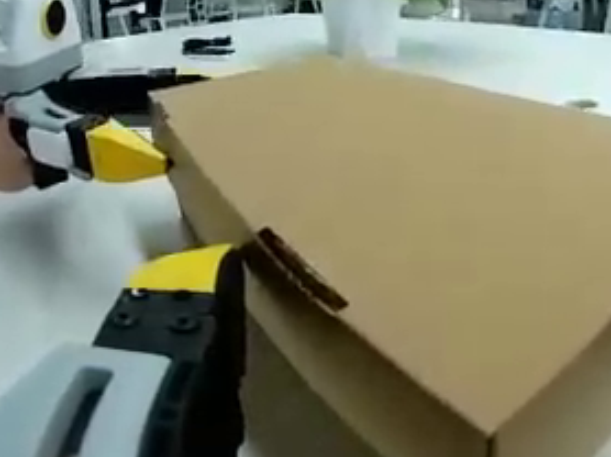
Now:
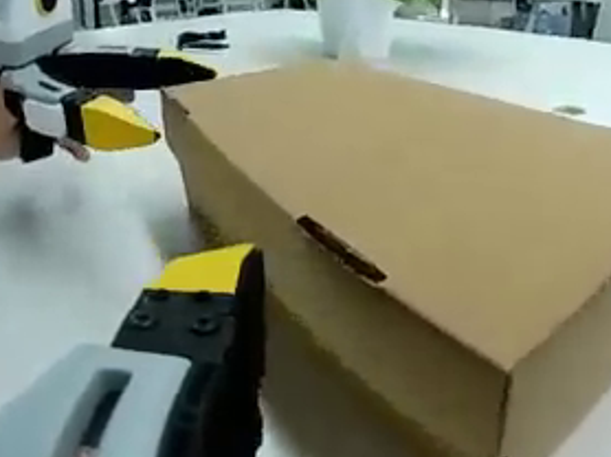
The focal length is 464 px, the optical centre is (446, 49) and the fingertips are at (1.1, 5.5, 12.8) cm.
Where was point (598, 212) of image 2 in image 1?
out of view
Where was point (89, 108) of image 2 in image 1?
[94, 135]
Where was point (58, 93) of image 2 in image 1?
[63, 120]
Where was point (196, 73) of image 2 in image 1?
[187, 78]
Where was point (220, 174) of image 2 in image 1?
[196, 186]
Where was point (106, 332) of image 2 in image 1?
[89, 333]
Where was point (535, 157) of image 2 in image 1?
[547, 156]
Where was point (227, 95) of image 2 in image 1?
[214, 97]
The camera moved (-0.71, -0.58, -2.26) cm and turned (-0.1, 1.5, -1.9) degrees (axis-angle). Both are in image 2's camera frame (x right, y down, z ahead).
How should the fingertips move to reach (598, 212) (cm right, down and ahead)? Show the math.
Same point in image 1: out of view, so can't triangulate
Estimated depth ≈ 14.0 cm
Right of the camera ≈ 5.0 cm
Down from the camera ≈ 5.4 cm
From the fingertips = (right, down, depth) - fingertips = (5.0, 5.4, 14.0) - (1.1, 5.5, 12.8) = (3.9, -0.1, 1.2) cm
Is that point where the fingertips would close? maybe
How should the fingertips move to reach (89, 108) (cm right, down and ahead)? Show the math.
Same point in image 1: (94, 135)
Lens distortion: too large to triangulate
Estimated depth ≈ 20.3 cm
Right of the camera ≈ -20.2 cm
Down from the camera ≈ 3.4 cm
From the fingertips = (right, down, depth) - fingertips = (-20.2, 3.4, 20.3) - (1.1, 5.5, 12.8) = (-21.3, -2.1, 7.5) cm
Is that point where the fingertips would close? no
